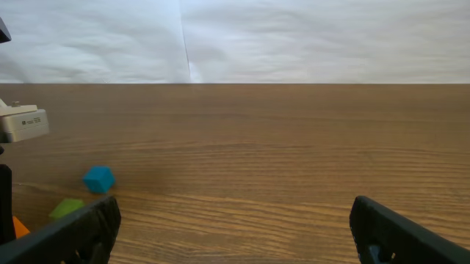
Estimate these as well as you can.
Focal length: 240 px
To make the centring error on the blue cube at pixel 98,179 worse, should the camera be rotated left or right? Answer: right
Taking the gripper as zero, is the blue cube at pixel 98,179's sideways error toward the camera's right or left? Answer: left
